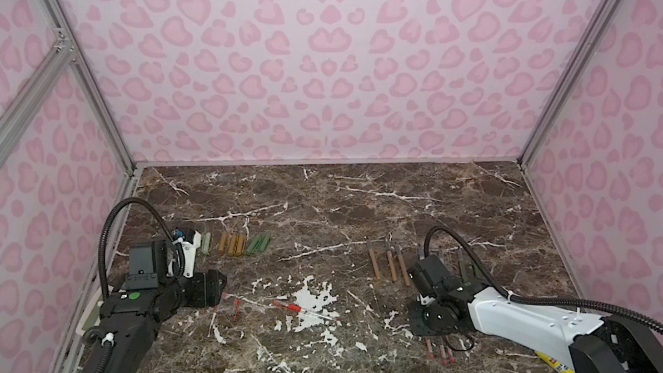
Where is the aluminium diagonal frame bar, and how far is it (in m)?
(58, 53), 0.907 m
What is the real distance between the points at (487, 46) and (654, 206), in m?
0.489
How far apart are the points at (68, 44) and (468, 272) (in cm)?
106.0
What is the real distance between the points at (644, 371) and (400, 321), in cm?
50.1
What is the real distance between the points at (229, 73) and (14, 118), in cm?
47.4
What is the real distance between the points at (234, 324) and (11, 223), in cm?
48.4
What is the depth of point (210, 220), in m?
1.106
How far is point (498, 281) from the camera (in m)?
0.987
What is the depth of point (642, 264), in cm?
86.1
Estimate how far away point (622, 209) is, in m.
0.910
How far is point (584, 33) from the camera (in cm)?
95.9
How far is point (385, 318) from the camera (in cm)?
92.2
